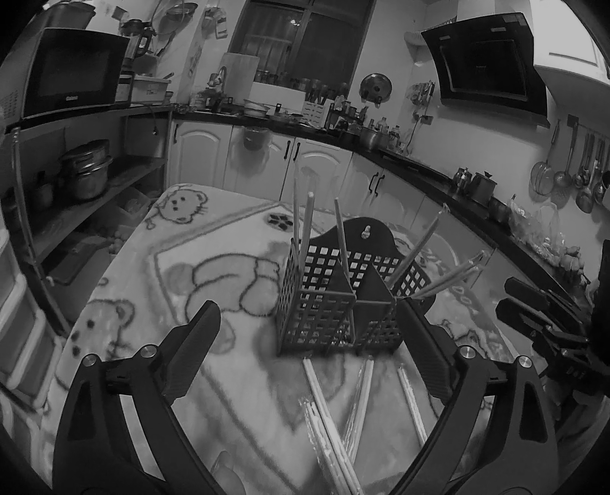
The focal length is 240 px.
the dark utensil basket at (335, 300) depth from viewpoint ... 8.9 in
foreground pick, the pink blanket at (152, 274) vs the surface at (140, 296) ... the surface at (140, 296)
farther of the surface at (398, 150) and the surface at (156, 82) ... the surface at (398, 150)
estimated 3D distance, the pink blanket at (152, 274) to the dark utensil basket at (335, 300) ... 10.8 in
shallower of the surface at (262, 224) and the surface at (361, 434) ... the surface at (361, 434)
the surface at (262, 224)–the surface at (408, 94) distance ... 80.8 in
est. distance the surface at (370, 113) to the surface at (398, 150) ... 20.6 in
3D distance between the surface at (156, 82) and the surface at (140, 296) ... 50.8 in
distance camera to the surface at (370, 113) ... 72.8 in
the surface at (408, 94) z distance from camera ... 66.6 in
